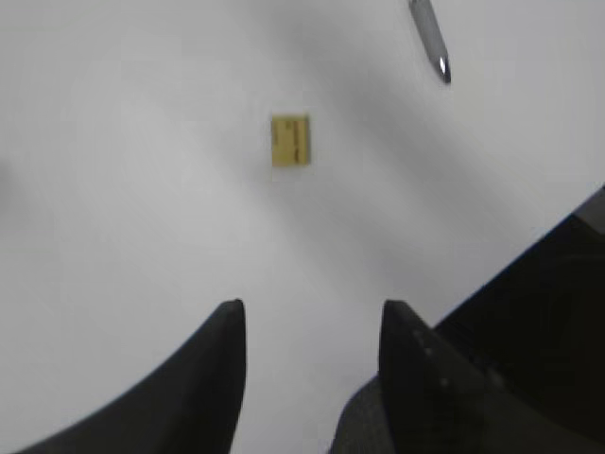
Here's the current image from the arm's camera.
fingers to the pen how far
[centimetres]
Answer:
21.3 cm
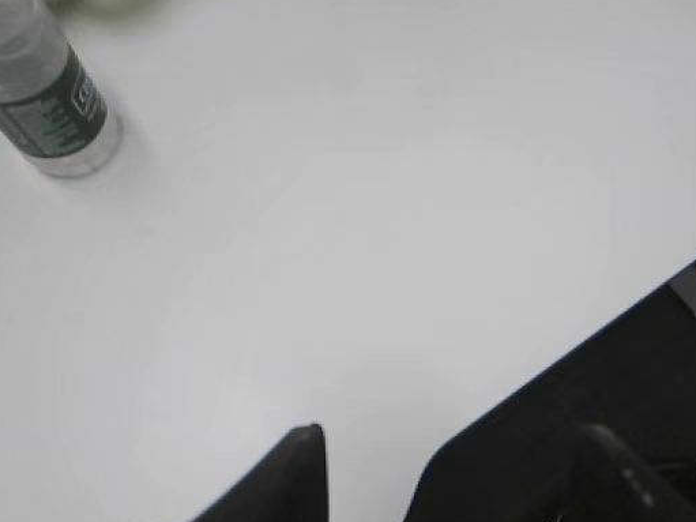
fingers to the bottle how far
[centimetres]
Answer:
35.5 cm
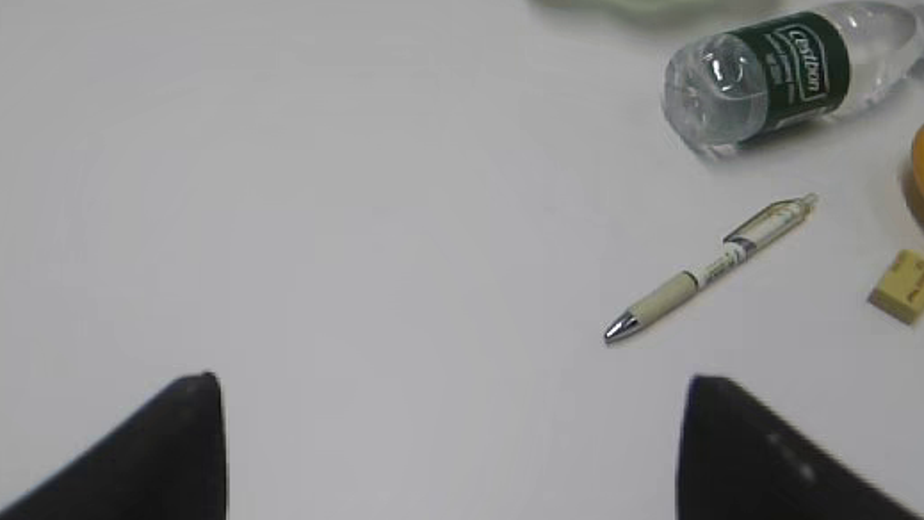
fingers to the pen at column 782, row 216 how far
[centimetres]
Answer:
37.0 cm
